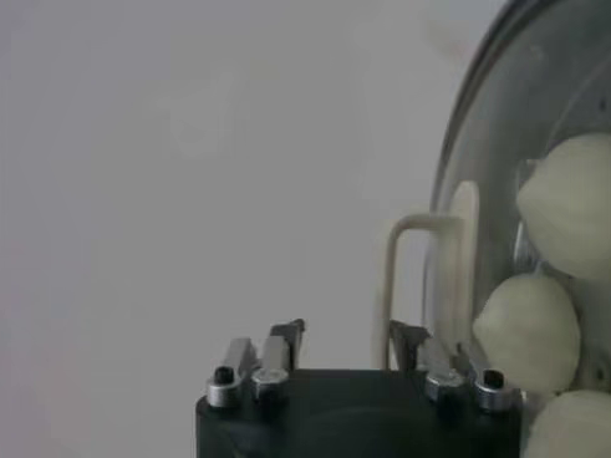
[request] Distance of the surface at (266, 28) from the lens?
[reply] Somewhere near 55.0 centimeters.
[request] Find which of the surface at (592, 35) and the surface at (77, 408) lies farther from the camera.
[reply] It's the surface at (77, 408).
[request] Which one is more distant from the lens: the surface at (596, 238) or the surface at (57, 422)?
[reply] That would be the surface at (57, 422).
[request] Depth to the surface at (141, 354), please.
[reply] It's roughly 50.8 centimeters from the lens.
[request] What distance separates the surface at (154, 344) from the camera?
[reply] It's 51.0 centimeters away.
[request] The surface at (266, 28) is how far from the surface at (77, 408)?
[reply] About 53.2 centimeters, straight-line.
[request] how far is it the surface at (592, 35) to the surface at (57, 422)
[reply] roughly 62.6 centimeters
